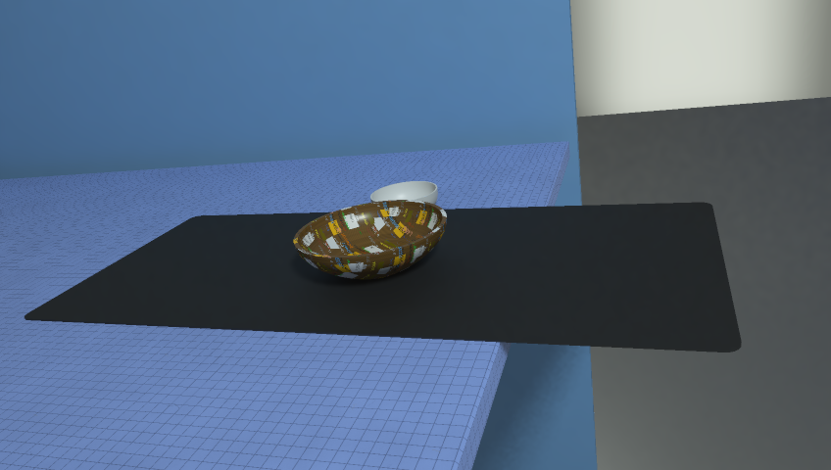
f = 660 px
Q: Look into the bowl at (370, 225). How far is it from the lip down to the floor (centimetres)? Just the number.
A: 3.7
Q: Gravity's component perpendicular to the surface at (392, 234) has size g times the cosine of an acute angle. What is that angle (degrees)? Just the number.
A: 35
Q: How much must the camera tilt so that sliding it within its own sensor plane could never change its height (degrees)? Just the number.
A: 69
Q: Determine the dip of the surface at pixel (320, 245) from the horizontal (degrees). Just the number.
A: 45
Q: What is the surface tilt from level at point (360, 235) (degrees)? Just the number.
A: 38
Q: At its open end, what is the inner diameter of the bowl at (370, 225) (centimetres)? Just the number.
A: 15.1
